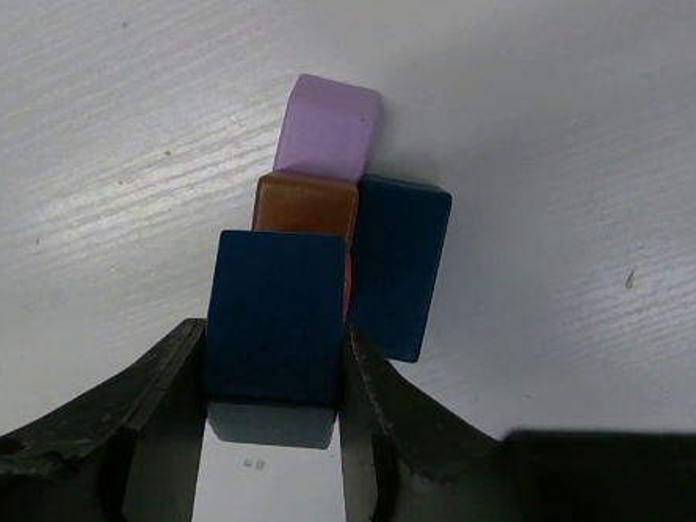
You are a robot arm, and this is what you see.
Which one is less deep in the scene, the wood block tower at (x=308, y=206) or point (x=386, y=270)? The wood block tower at (x=308, y=206) is nearer the lens.
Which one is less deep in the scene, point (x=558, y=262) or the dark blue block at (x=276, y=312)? The dark blue block at (x=276, y=312) is nearer the lens.
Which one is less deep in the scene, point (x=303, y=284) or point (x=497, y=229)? Point (x=303, y=284) is nearer the lens.
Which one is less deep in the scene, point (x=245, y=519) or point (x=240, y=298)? Point (x=240, y=298) is nearer the lens.
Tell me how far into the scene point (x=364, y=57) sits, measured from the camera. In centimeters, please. About 22.2 cm.
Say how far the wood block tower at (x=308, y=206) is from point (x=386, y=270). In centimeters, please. I'd say 4.3 cm.
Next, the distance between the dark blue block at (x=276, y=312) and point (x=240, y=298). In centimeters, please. They're about 0.8 cm apart.
